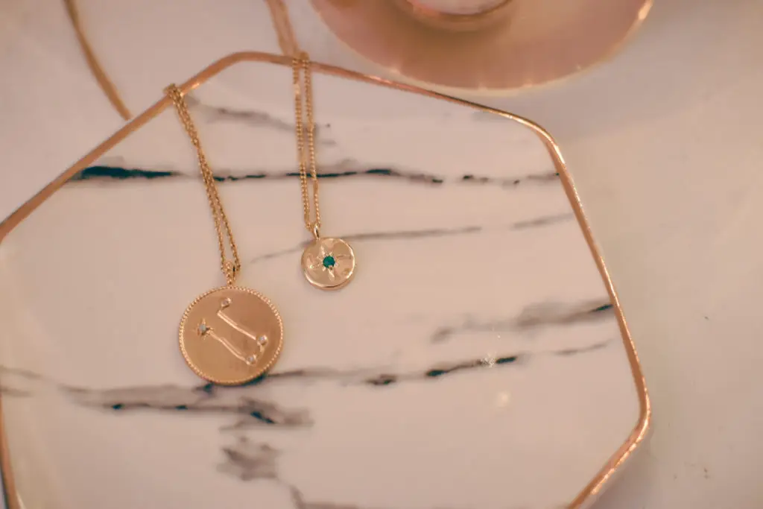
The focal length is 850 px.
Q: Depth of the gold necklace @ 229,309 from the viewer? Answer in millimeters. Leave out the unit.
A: 164
